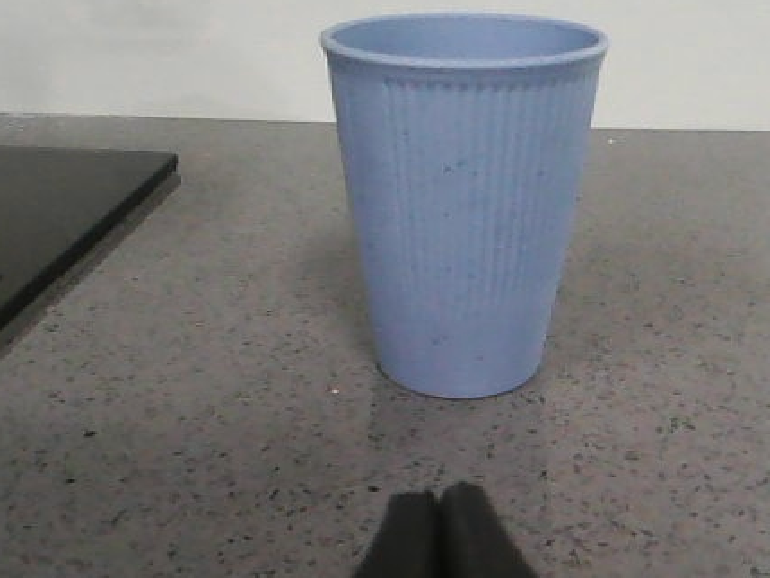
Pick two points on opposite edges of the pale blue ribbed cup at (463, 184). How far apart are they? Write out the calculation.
Physical size: about 12.5 cm
Opposite edges: (463, 15), (463, 397)
Size in the image = 397 - 15 = 382 px
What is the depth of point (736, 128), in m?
0.560
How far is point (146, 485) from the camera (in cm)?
23.9
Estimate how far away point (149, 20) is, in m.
0.542
